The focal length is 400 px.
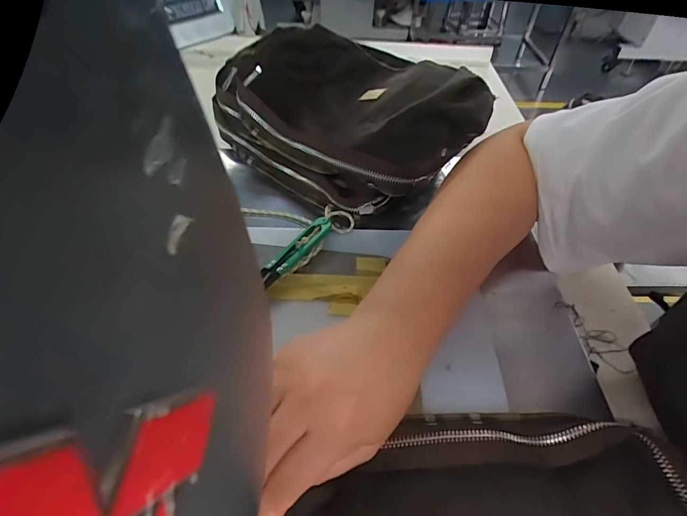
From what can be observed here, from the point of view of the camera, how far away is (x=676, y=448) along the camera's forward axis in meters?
0.22

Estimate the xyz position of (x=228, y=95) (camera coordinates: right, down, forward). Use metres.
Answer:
(-0.123, -0.175, 0.429)

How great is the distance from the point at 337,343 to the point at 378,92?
11.42 inches

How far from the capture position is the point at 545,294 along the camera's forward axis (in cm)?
35.6

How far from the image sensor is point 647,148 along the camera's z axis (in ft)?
0.80

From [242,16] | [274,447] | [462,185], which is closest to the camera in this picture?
[274,447]

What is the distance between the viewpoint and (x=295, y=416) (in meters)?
0.19

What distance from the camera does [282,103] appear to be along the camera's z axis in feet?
1.38

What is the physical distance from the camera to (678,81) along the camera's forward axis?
0.794 feet

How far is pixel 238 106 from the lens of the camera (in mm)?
418

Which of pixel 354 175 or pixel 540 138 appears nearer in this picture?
pixel 540 138

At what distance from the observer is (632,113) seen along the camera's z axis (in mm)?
254

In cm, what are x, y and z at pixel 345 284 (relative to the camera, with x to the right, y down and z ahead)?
(0.2, 2.1, 31.9)

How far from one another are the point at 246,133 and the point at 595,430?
15.23 inches

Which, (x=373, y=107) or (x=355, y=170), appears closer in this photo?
(x=355, y=170)

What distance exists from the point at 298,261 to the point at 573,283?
0.775 feet

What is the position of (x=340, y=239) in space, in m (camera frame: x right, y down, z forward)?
(-0.003, -0.017, 0.356)

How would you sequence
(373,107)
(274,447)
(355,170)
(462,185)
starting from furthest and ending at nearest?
(373,107) > (355,170) > (462,185) > (274,447)

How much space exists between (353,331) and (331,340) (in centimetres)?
1.5

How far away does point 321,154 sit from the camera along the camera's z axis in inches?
14.19

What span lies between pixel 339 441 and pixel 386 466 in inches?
2.28

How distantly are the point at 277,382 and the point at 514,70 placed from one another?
2551mm

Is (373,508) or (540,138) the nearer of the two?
(373,508)
